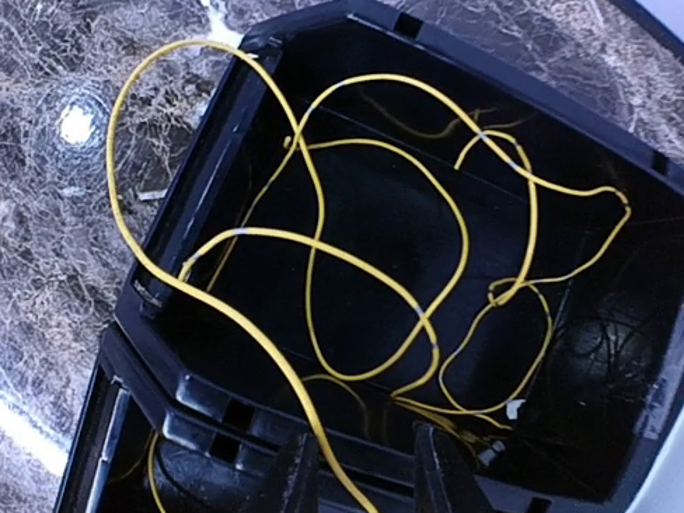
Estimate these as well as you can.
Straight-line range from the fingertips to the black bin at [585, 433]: 4 inches.
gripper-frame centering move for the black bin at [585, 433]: Right by 3 inches, down by 2 inches.
